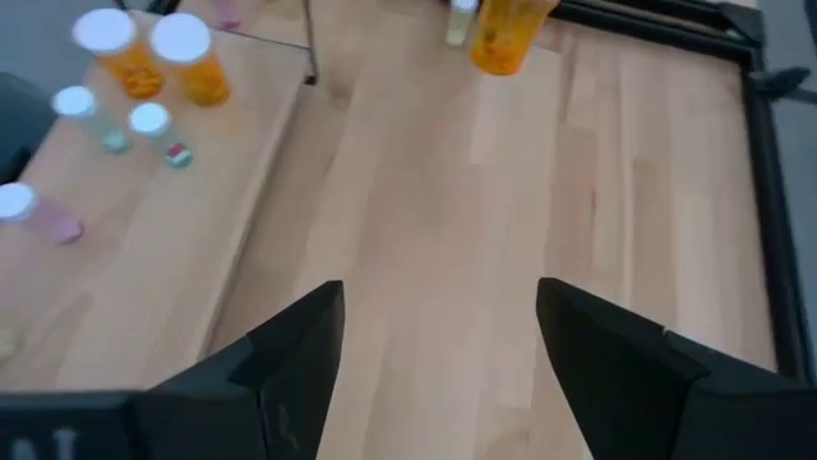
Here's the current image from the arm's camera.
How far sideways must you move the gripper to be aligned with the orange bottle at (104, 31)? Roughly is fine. left by 26 cm
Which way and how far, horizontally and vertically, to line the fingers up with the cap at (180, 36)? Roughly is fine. left by 20 cm, up by 8 cm
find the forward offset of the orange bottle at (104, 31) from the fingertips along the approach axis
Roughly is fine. 27 cm
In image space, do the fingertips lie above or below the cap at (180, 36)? below
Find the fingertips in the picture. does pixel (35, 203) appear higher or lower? higher
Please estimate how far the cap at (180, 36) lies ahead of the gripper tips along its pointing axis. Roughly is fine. 28 cm
